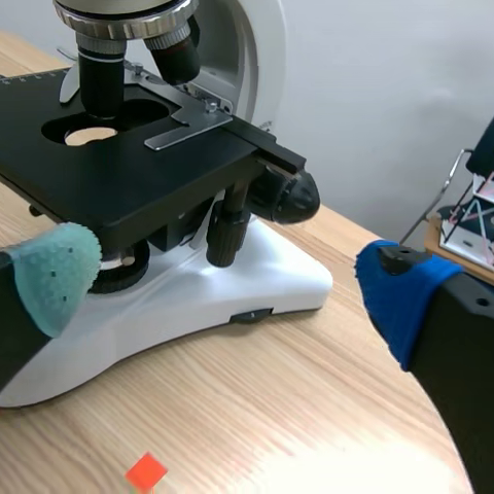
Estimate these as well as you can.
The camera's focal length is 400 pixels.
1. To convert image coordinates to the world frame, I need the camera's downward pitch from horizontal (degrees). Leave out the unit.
41
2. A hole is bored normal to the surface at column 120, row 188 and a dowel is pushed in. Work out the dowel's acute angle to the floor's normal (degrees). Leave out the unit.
0
